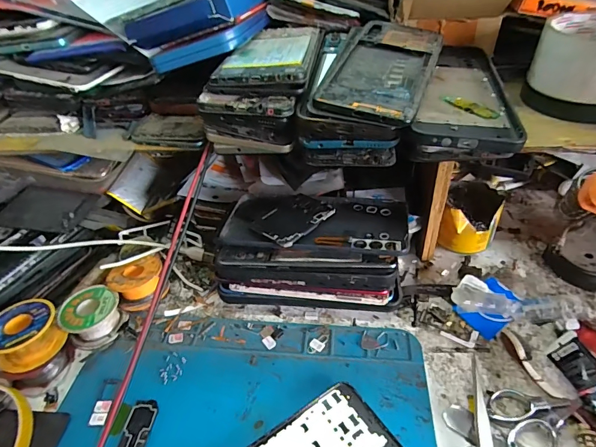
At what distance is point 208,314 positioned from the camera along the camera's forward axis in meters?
0.382

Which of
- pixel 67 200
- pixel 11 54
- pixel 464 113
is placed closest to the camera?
pixel 464 113

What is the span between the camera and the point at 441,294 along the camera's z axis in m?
0.375

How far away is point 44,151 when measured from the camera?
37.7cm

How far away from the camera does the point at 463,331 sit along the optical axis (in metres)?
0.346

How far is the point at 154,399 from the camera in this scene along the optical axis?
31.5cm

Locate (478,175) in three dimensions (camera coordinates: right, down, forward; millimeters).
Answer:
(244, -65, 517)

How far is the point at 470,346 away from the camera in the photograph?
0.336m

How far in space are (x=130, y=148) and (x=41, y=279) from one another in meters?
0.163

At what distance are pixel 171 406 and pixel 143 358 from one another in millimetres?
55

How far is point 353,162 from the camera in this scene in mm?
300

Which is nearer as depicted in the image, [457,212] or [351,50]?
[351,50]

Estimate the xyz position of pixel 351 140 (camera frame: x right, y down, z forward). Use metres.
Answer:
(0.040, -0.061, 0.283)

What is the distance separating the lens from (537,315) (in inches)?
13.93

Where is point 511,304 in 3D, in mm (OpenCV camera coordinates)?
(200, 76, 359)

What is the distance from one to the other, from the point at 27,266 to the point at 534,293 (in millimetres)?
490

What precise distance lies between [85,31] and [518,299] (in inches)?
19.23

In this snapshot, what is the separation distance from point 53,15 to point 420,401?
473 mm

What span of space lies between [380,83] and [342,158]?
6.7cm

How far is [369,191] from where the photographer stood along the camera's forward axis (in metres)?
0.413

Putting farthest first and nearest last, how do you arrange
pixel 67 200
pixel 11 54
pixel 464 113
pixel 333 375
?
pixel 67 200
pixel 11 54
pixel 333 375
pixel 464 113

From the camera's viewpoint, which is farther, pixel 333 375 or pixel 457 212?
pixel 457 212

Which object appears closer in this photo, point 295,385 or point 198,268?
point 295,385
